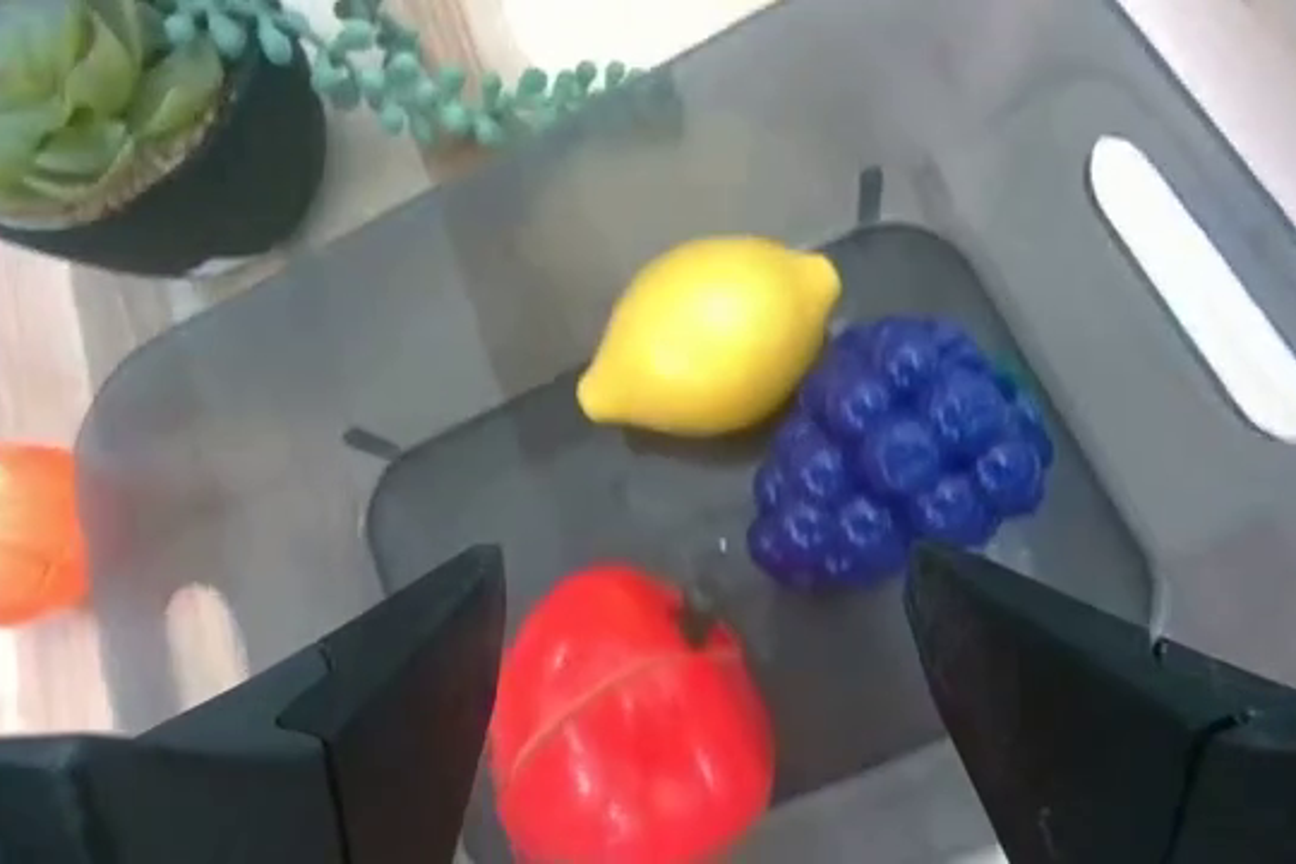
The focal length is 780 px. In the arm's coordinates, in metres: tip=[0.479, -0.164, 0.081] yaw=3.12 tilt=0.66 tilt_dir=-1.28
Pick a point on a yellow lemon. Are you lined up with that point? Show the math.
Yellow lemon: at (718, 315)
Where the gripper would land if it went straight down: (758, 601)
Offset right in the picture: about -0.003 m
Offset up in the picture: about 0.056 m
Picture right, in the arm's axes = (cos(yaw), sin(yaw)) = (cos(3.12), sin(3.12)) = (-1.000, 0.022)
Picture up, in the arm's axes = (-sin(yaw), cos(yaw)) = (-0.022, -1.000)
Move = offset right * picture right + offset up * picture up = -0.003 * (-1.000, 0.022) + 0.056 * (-0.022, -1.000) = (0.002, -0.056) m
Target = tip + move = (0.479, -0.164) + (0.002, -0.056) = (0.481, -0.220) m
Distance to move = sqrt(0.002^2 + (-0.056)^2) = 0.056 m
Lined up (within 0.02 m)? 0.056 >= 0.02, so no
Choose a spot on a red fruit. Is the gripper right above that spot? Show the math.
Red fruit: at (627, 735)
Where the gripper would land if it went straight down: (758, 601)
Offset right in the picture: about -0.019 m
Offset up in the picture: about -0.026 m
Picture right, in the arm's axes = (cos(yaw), sin(yaw)) = (cos(3.12), sin(3.12)) = (-1.000, 0.022)
Picture up, in the arm's axes = (-sin(yaw), cos(yaw)) = (-0.022, -1.000)
Move = offset right * picture right + offset up * picture up = -0.019 * (-1.000, 0.022) + (-0.026) * (-0.022, -1.000) = (0.020, 0.026) m
Target = tip + move = (0.479, -0.164) + (0.020, 0.026) = (0.499, -0.138) m
Distance to move = sqrt(0.020^2 + 0.026^2) = 0.033 m
Lined up (within 0.02 m)? 0.033 >= 0.02, so no
